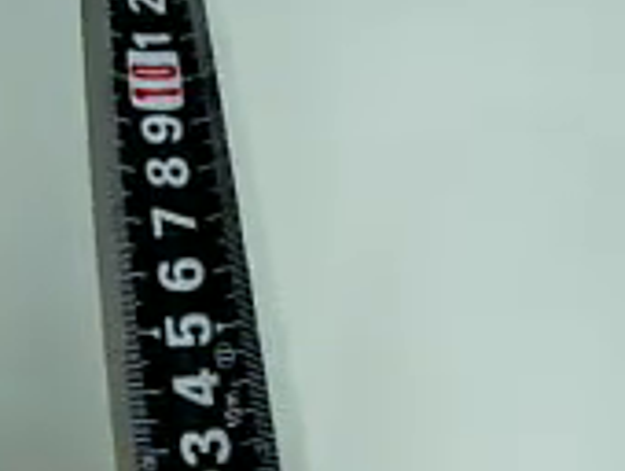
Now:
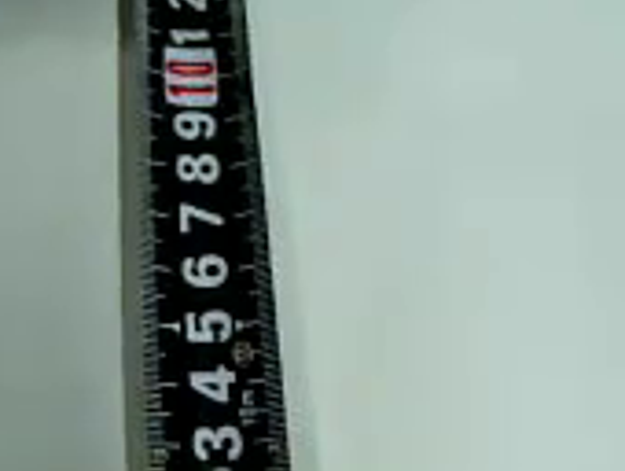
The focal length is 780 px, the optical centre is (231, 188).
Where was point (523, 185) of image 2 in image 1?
out of view
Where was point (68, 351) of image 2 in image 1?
[30, 75]
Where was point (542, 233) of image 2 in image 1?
out of view
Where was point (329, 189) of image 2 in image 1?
out of view
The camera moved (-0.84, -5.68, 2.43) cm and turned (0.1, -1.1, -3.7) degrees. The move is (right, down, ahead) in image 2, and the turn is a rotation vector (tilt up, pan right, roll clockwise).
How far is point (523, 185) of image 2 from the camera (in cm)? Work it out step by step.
Same point in image 1: out of view, so can't triangulate
Estimated depth ≈ 15.1 cm
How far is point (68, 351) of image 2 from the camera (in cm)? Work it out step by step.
Same point in image 1: (30, 75)
Lens distortion: too large to triangulate
Estimated depth ≈ 14.0 cm
